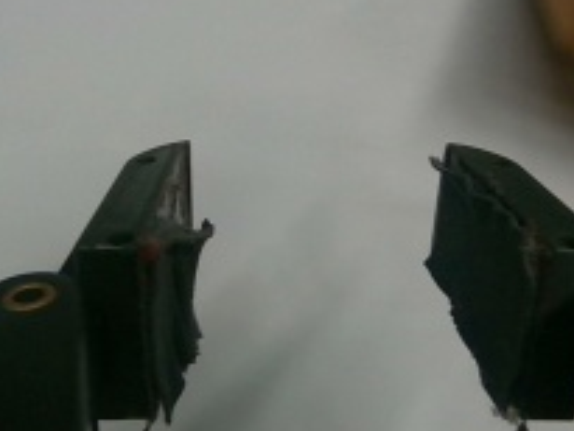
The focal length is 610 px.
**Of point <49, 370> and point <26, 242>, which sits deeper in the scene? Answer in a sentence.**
Point <26, 242> lies farther out.

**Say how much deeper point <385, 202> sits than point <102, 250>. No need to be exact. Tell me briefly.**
Something like 119 mm.

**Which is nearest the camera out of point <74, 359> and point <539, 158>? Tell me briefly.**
Going with point <74, 359>.

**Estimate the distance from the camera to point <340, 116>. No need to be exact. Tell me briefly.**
Looks like 207 mm.

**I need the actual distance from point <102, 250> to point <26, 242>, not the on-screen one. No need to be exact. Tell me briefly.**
Straight line: 97 mm.

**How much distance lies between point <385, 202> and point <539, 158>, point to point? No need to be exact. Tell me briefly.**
About 66 mm apart.

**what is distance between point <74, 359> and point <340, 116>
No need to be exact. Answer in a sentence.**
The distance is about 159 mm.

